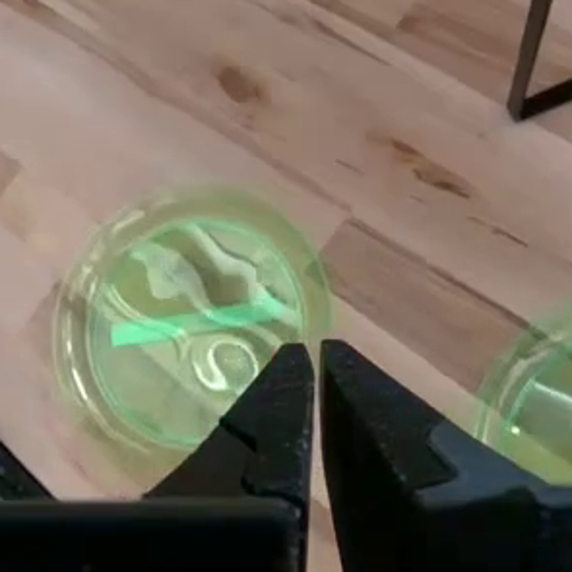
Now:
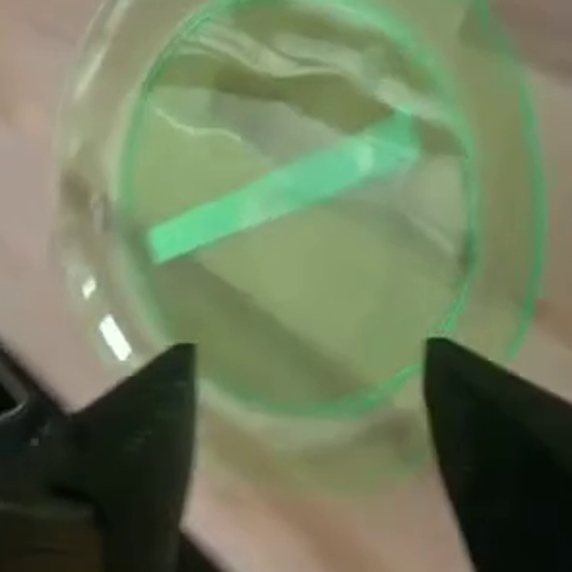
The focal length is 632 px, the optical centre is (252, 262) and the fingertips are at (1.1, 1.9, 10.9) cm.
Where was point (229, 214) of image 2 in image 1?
[169, 326]
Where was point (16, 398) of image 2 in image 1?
out of view
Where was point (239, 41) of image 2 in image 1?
[201, 239]
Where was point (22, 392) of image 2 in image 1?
out of view
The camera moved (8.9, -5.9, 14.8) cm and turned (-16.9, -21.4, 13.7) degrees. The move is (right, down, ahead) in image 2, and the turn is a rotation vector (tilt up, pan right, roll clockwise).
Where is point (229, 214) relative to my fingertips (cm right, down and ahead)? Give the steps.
In image 1: (169, 326)
Lens distortion: small
Without the rotation = (169, 326) rotated by (16.9, 21.4, -13.7) degrees = (404, 126)
Disparity in x = 404 - 229 = 175 px
Pixels from centre = 404 - 252 = 152 px
Depth = (focal length * move right - pixels from centre * move ahead) / disparity = (632 * 8.9 - 152 * 14.8) / 175 = (5624.8 - 2249.6) / 175 = 3375.2 / 175 = 19.3 cm
Right of the camera = (x - centre x) * depth / focal length = (229 - 252) * 19.3 / 632 = -0.7 cm
Down from the camera = (y - centre y) * depth / focal length = (214 - 262) * 19.3 / 632 = -1.5 cm
Offset = (right, down, depth) - fingertips = (-0.7, -1.5, 19.3) - (1.1, 1.9, 10.9) = (-1.8, -3.4, 8.4) cm
Between the fingers? no
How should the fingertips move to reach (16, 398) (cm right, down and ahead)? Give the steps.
In image 1: out of view, so can't triangulate
Depth by eye: about 25.7 cm
Right of the camera = (x - centre x) * depth / focal length = (16 - 252) * 25.7 / 632 = -9.6 cm
Down from the camera = (y - centre y) * depth / focal length = (398 - 262) * 25.7 / 632 = 5.5 cm
Offset = (right, down, depth) - fingertips = (-9.6, 5.5, 25.7) - (1.1, 1.9, 10.9) = (-10.7, 3.6, 14.8) cm
Between the fingers? no
